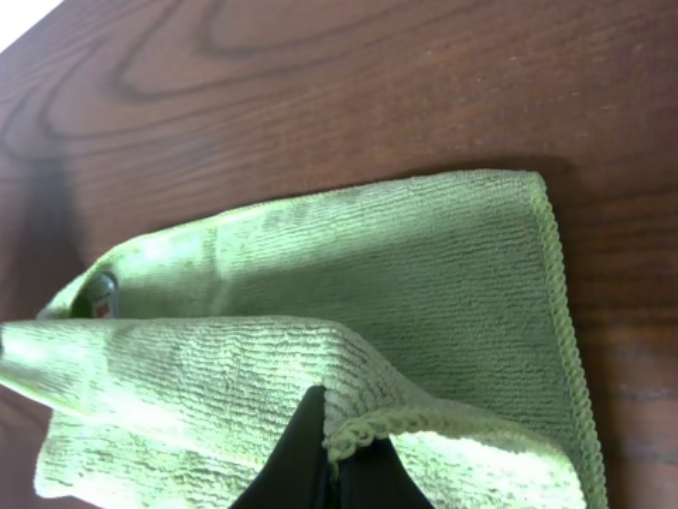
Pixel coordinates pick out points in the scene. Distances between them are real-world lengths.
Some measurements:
Straight-line distance, the spot at column 64, row 110 to the spot at column 52, row 74: 48 mm.
The camera is separated from the spot at column 397, row 337 by 159 mm.
The distance between the camera and the spot at column 20, row 405 comes out to 326 mm.
Measured from the camera, the farther of the spot at column 353, row 259 and the spot at column 52, row 74 is the spot at column 52, row 74.
The spot at column 64, row 110 sits 347 mm from the camera.
